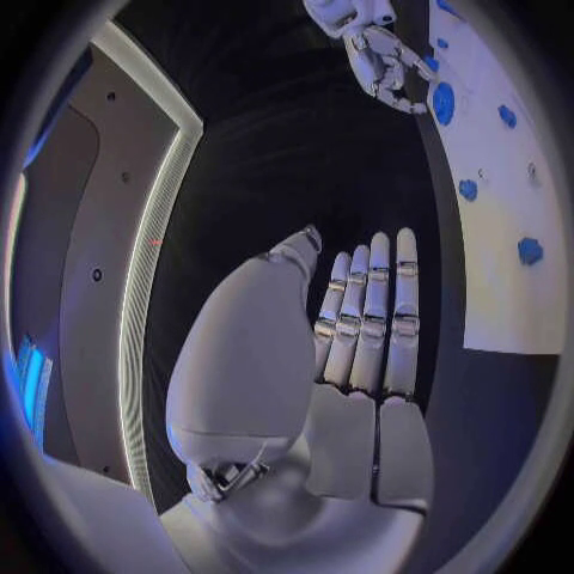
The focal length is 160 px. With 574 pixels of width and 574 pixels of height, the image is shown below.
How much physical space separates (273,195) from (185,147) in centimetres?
122.0

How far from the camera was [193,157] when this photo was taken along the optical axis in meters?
1.140

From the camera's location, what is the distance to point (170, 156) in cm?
100.7

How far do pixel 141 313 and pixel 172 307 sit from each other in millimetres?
445

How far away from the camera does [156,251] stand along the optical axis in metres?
0.963

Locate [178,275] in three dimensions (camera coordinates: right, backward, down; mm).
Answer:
(-600, -779, -53)

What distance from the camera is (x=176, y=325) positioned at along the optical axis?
704 millimetres

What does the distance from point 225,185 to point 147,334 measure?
35.79 inches

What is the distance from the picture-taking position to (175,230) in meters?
0.921

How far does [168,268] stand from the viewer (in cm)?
85.3

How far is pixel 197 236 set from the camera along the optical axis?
772 millimetres

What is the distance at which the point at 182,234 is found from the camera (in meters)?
0.857

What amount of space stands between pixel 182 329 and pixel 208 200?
57.3 centimetres

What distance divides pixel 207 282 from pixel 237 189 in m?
0.382

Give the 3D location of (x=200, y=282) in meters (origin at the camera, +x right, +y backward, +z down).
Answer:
(-0.400, -0.683, -0.018)

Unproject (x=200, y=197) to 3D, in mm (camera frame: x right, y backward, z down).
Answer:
(-541, -864, -441)

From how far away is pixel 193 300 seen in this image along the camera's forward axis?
68.3 centimetres

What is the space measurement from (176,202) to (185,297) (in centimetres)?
74.8
